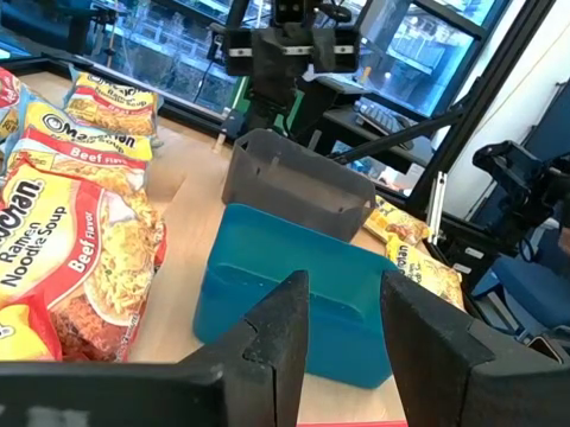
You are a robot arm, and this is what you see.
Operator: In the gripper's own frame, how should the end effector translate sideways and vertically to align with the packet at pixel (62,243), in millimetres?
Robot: Go 168 mm to the left and 44 mm down.
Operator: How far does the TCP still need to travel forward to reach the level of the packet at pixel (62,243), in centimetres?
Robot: I'd say 12.7 cm.
